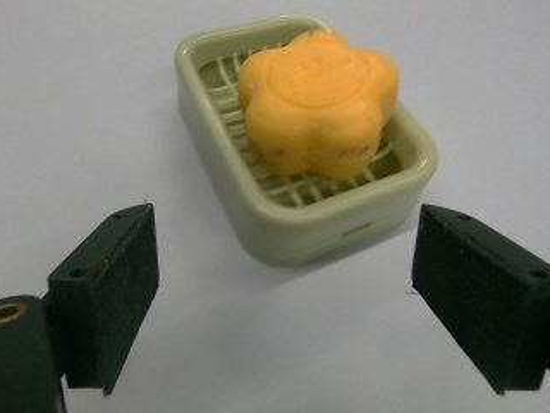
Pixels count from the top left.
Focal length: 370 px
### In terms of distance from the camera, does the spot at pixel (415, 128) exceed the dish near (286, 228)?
yep

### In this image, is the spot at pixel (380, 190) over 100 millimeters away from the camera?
yep

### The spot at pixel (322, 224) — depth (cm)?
14.0 centimeters

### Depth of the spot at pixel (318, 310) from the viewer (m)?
0.148 meters

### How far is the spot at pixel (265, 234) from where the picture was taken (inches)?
5.6 inches

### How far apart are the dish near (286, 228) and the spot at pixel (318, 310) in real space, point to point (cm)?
3.7 centimeters

